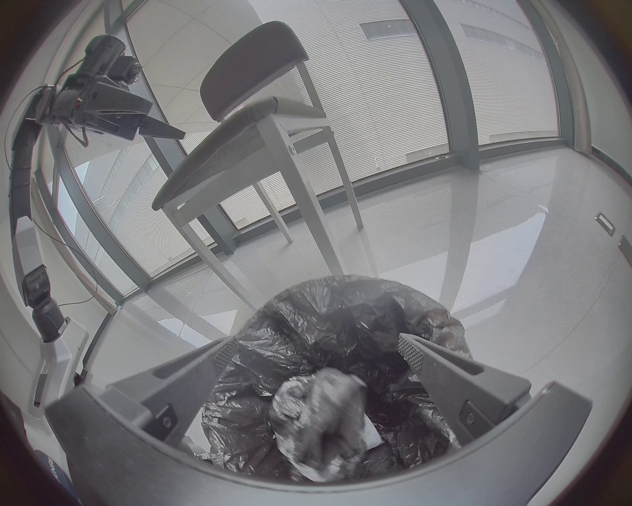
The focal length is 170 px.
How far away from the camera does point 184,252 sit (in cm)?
115.9

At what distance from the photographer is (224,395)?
4.97 inches

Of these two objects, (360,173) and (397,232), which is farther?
(360,173)

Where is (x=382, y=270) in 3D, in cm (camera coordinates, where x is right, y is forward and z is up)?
(19.1, 46.4, -4.9)

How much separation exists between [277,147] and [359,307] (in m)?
0.209

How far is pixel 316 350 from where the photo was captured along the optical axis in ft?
0.580

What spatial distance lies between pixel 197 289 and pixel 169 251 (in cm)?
66.4

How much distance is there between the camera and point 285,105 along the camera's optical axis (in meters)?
0.177

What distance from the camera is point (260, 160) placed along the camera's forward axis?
209 mm

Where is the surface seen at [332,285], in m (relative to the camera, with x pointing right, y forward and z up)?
(0.018, 0.174, -0.034)

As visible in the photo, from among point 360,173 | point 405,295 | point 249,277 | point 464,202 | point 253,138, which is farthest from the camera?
point 360,173

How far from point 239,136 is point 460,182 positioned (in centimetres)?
88.8

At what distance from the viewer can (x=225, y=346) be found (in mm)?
75

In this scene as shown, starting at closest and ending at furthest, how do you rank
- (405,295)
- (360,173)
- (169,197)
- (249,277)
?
(405,295) → (169,197) → (249,277) → (360,173)

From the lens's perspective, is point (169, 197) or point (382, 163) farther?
point (382, 163)

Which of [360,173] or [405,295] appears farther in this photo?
[360,173]

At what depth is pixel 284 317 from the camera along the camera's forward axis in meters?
0.184

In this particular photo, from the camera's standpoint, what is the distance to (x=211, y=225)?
2.875ft

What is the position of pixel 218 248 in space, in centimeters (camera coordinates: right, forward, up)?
(-67.4, 107.9, 2.9)

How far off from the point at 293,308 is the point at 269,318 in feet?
0.101

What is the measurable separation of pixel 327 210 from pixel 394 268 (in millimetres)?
524

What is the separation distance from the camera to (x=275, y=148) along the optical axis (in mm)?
193

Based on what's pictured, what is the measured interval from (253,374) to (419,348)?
0.172 m
